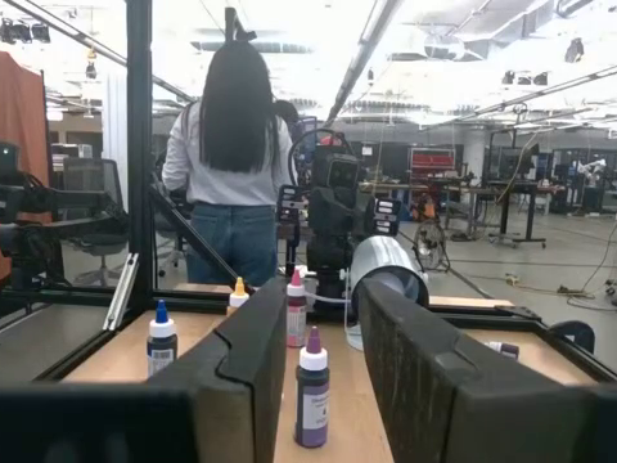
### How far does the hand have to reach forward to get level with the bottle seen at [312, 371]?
around 24.0cm

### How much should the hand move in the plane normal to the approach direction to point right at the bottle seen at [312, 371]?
right: 1.2cm; down: 21.7cm

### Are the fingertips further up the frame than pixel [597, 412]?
yes

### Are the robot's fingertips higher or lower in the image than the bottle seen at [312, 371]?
higher

